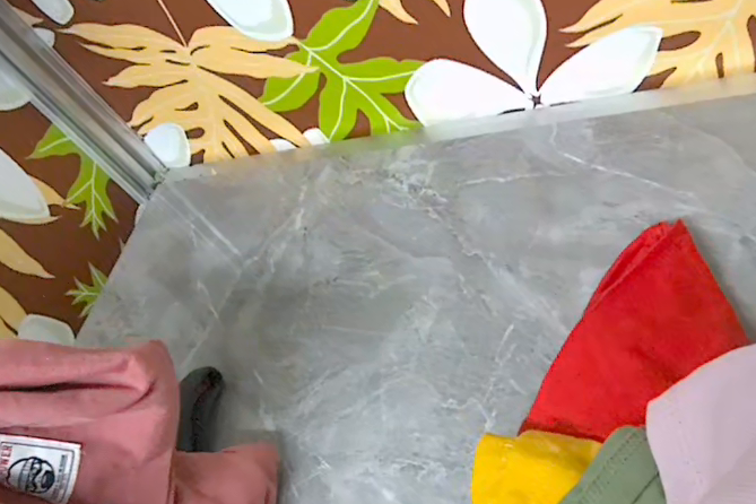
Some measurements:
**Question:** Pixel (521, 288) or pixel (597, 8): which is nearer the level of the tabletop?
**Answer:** Pixel (521, 288)

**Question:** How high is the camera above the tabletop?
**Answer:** 37.7 cm

